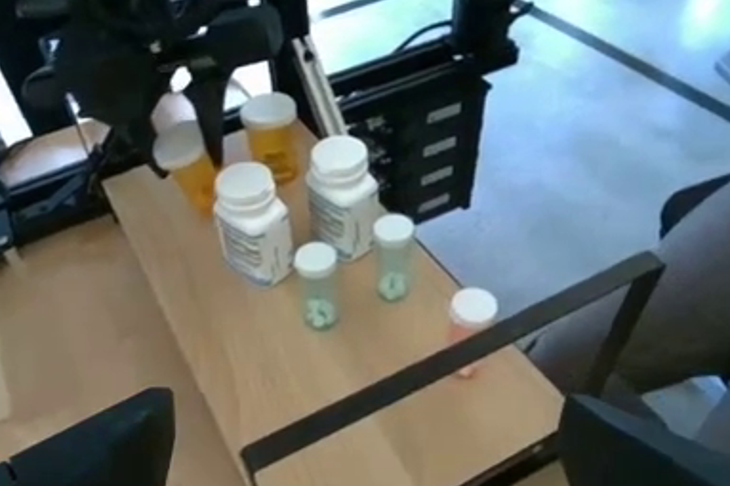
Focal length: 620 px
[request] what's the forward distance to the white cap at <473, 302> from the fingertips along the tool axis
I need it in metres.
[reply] 0.244
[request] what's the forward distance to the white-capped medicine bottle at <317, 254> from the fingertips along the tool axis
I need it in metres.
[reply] 0.288
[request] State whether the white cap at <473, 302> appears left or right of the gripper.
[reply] right
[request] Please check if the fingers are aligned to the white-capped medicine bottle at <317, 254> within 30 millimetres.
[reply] no
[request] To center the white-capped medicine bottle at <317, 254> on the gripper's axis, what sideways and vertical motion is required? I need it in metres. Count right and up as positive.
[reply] [-0.008, -0.043]
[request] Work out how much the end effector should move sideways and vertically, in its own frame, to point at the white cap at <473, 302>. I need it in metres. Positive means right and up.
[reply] [0.083, -0.060]
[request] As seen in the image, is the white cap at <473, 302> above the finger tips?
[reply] yes
